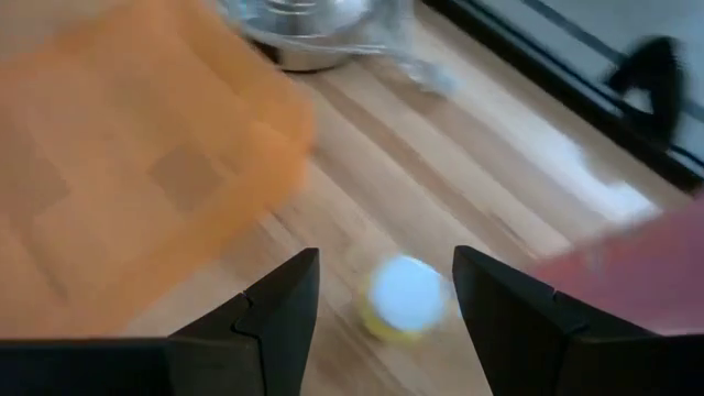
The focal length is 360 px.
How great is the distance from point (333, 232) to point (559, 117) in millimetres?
203

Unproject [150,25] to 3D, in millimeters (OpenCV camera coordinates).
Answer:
(-176, -145, 299)

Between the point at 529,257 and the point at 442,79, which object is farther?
the point at 442,79

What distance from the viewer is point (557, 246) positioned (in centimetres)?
24.3

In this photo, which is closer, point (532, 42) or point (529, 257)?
point (529, 257)

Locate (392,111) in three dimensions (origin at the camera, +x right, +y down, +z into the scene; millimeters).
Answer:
(25, -68, 280)

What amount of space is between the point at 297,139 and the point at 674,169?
27.8 centimetres

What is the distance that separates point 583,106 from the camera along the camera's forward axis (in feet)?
0.92

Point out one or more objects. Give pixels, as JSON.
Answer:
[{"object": "small yellow bottle", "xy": [406, 297]}]

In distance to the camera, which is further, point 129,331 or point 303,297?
point 129,331

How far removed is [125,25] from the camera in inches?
11.69

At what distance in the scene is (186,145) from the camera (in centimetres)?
25.8

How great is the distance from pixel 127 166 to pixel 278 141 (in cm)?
10.6

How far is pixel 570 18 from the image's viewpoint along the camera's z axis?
314mm

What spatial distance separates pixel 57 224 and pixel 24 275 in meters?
0.03

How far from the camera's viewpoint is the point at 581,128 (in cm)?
28.2

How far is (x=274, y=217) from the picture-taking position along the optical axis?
0.24 metres

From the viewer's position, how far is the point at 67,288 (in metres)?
0.22
